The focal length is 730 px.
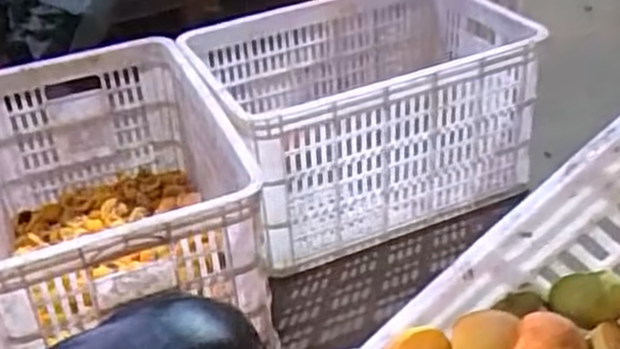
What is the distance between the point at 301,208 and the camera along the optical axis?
3.619ft

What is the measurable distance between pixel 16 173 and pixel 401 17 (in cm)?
73.4

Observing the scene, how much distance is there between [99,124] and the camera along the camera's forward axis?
123.3 cm

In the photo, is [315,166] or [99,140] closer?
[315,166]

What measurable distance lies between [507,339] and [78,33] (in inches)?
52.93

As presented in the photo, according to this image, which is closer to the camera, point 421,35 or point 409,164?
point 409,164

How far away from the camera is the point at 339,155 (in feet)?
3.447

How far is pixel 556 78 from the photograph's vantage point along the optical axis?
1809 millimetres

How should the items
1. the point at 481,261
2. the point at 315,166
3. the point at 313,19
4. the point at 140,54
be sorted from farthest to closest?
the point at 313,19, the point at 140,54, the point at 315,166, the point at 481,261

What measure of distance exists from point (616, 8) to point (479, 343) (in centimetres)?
149.3

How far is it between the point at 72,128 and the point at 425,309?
0.879 m

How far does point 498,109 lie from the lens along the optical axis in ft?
3.727

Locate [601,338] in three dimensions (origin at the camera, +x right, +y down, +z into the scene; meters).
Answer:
(0.178, 0.100, 0.464)

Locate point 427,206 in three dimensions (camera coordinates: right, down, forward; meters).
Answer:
(0.189, 0.051, 1.202)

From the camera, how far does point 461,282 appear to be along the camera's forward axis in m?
0.492

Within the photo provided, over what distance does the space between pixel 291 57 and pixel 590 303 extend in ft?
2.953

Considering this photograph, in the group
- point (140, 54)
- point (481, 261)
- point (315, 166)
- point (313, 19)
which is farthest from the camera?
point (313, 19)

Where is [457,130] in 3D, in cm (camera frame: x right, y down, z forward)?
(22.1, -6.7, 112.1)

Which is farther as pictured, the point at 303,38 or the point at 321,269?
the point at 303,38

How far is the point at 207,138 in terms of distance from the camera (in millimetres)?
1075

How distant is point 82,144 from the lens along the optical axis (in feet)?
4.062

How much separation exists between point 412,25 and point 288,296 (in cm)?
57.9

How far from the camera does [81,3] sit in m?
1.622
